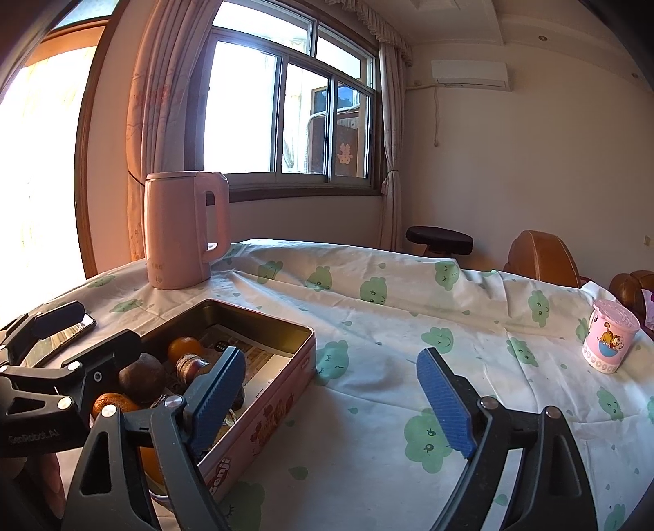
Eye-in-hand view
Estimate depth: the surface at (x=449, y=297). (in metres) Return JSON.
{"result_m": 0.351}

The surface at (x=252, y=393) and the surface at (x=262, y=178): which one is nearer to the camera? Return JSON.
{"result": "surface at (x=252, y=393)"}

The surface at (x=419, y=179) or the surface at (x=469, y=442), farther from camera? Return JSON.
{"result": "surface at (x=419, y=179)"}

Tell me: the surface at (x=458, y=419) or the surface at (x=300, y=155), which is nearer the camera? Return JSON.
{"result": "surface at (x=458, y=419)"}

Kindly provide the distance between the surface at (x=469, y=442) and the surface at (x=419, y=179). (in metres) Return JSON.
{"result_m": 2.613}

